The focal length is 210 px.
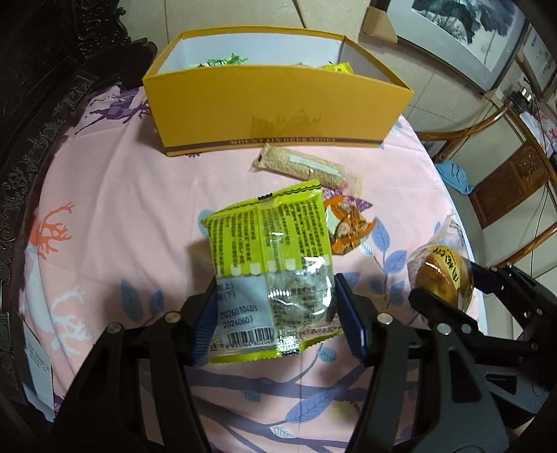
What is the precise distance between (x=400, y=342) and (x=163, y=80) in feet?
0.847

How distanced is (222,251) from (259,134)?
0.187 meters

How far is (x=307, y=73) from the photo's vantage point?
18.0cm

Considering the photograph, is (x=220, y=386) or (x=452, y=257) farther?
(x=220, y=386)

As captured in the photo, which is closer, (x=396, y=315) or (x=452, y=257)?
(x=452, y=257)

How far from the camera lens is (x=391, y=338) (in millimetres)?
63

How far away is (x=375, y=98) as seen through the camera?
21.6cm

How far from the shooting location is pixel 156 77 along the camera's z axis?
0.147 meters

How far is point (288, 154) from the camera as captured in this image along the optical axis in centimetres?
24.1

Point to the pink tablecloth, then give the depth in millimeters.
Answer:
(115, 216), 205 millimeters

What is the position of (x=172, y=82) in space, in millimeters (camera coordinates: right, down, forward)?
(-103, -137, 158)

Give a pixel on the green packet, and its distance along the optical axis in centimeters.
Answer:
(268, 265), 10.7 centimeters

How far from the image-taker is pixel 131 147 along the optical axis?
252 millimetres

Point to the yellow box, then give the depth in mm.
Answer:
(275, 105), 213 mm

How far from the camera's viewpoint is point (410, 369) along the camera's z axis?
16.5cm

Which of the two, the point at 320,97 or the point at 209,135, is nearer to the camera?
the point at 320,97

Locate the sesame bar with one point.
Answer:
(306, 169)

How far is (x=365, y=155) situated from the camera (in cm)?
29.5

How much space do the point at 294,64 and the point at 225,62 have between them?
0.164m

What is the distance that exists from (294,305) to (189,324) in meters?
0.052

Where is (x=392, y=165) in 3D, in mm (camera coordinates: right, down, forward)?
(180, -89, 296)
